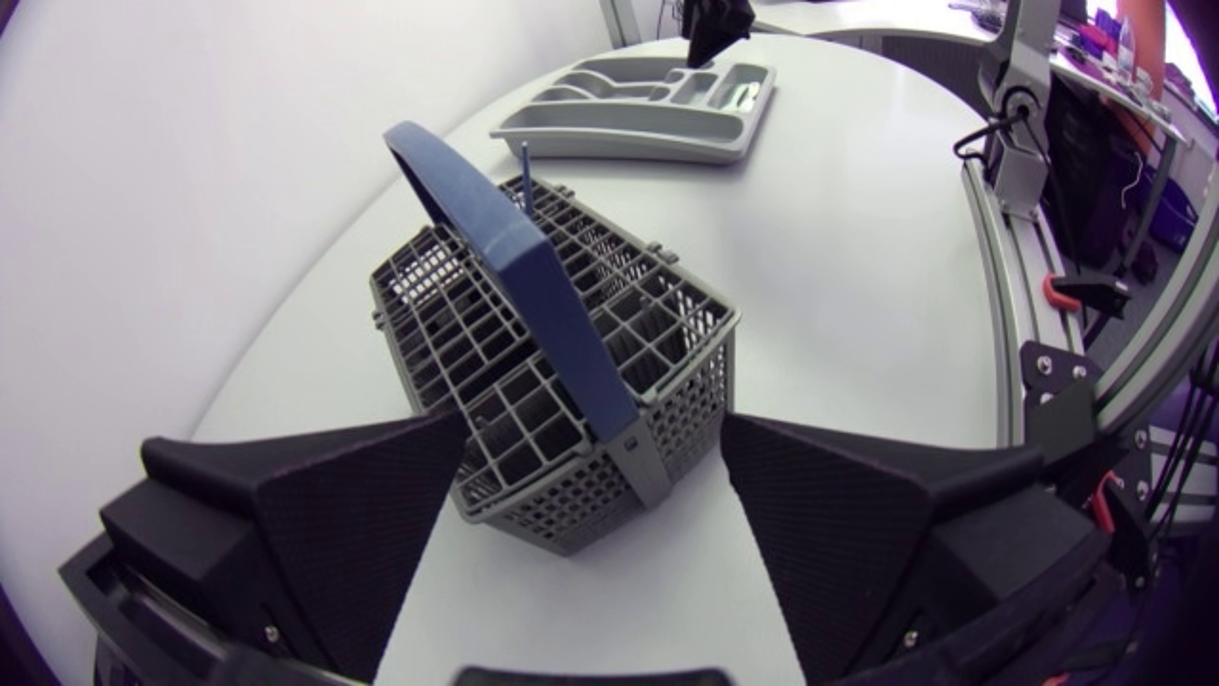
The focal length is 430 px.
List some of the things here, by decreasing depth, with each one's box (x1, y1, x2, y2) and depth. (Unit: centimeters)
- gray cutlery tray: [491, 57, 777, 164], 55.0 cm
- gray dishwasher cutlery basket: [371, 122, 739, 555], 14.1 cm

